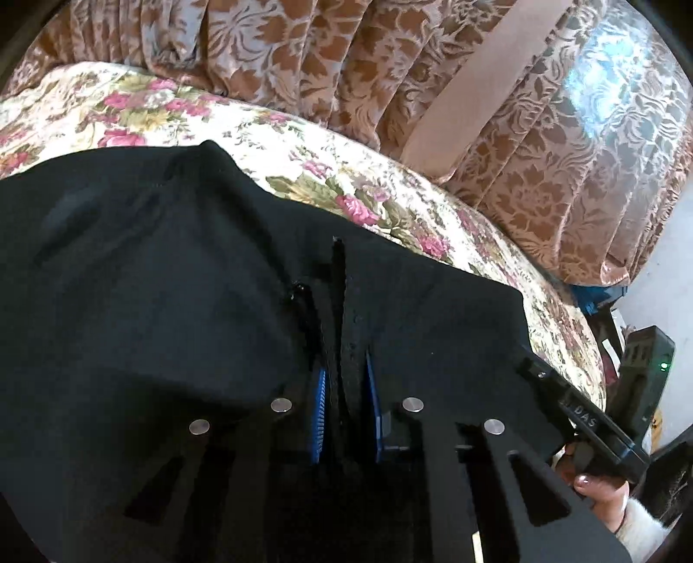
**Question:** Give an estimate of the distance between the spot at pixel (549, 257) and the black pants at (143, 282). [centimetres] Round it.
**Answer:** ~81 cm

**Question:** How much farther away does the spot at pixel (428, 220) sit than the spot at pixel (162, 267)? [centimetres] Round it.
**Answer:** ~25 cm

**Question:** distance from camera to the spot at pixel (319, 113)? [centimetres] Round it.
**Answer:** ~40 cm

**Question:** Quick one: depth of the spot at pixel (248, 258)? [centimetres] Round it.
**Answer:** ~13 cm

